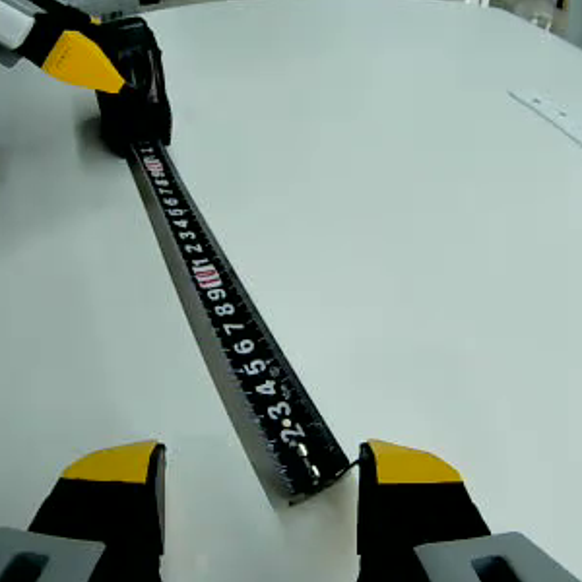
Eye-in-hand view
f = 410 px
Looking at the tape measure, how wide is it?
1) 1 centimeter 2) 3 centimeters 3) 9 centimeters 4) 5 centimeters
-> 2
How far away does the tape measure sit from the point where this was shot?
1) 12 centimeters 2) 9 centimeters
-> 1
